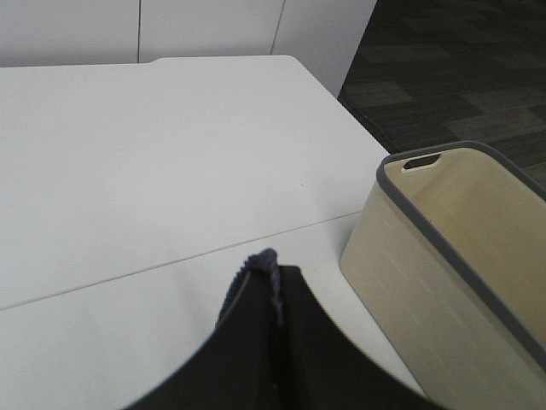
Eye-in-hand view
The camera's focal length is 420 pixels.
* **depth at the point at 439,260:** 50cm
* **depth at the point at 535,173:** 251cm
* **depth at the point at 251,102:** 102cm
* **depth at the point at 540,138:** 286cm
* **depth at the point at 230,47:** 120cm
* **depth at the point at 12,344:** 50cm
